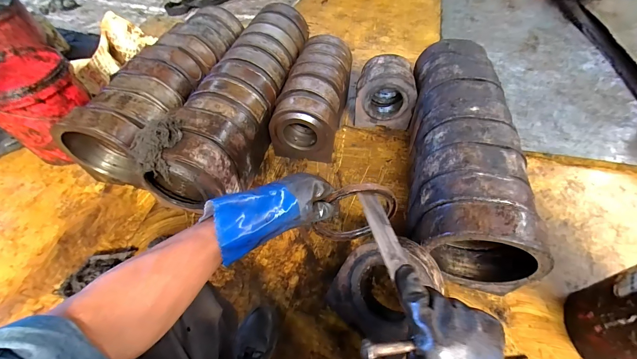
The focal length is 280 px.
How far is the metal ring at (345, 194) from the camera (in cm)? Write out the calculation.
Opposite edges: (312, 227), (395, 197)
True size ≈ 16.1 cm
Size in pixels = √((395 − 312)² + (227 − 197)²) = 88 px
Distance = focal length × true size / size in pixels = 280 × 16.1 / 88 = 51.2 cm
